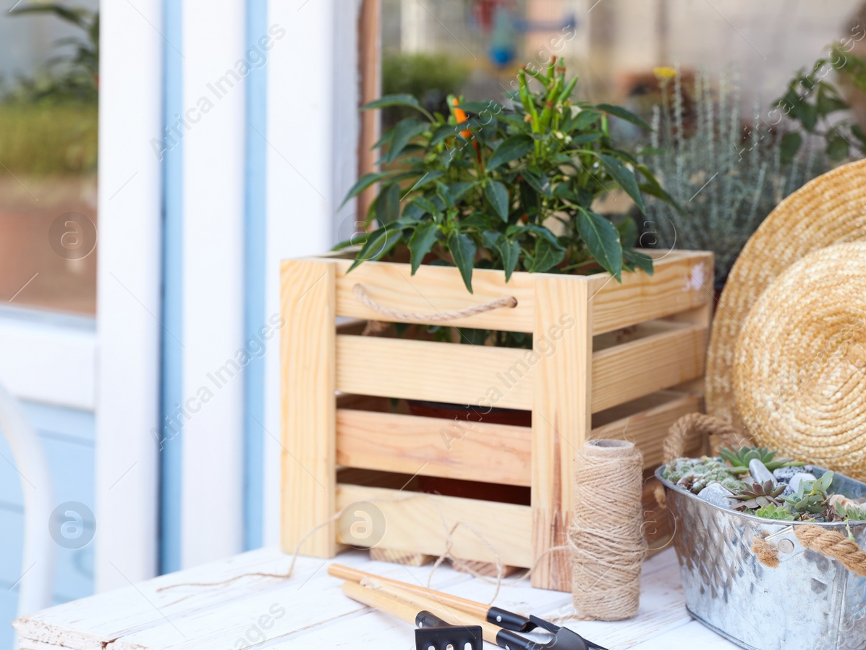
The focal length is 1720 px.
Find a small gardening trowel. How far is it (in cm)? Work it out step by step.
Position in the image: (455, 601)
Edge pixels: (327, 570), (605, 649)
Apparent span = sqrt((605 - 327)^2 + (649 - 570)^2) = 289 px
True span: about 20.2 cm
Distance = focal length * true span / apparent span = 1720 * 20.2 / 289 = 120.2 cm
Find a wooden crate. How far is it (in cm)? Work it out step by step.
Position in the image: (559, 386)
Edge pixels: (281, 442), (705, 345)
Apparent span = sqrt((705 - 281)^2 + (442 - 345)^2) = 435 px
True span: about 34.4 cm
Distance = focal length * true span / apparent span = 1720 * 34.4 / 435 = 136.0 cm
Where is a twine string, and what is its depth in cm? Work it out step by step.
Position in the image: (607, 530)
Edge pixels: (605, 620), (609, 440)
Apparent span = sqrt((609 - 605)^2 + (620 - 440)^2) = 180 px
True span: about 12.8 cm
Distance = focal length * true span / apparent span = 1720 * 12.8 / 180 = 122.3 cm
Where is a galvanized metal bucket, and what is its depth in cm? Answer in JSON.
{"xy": [783, 591], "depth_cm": 114.6}
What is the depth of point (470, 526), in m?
1.35
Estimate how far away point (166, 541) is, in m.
1.82
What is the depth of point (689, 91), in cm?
159.8
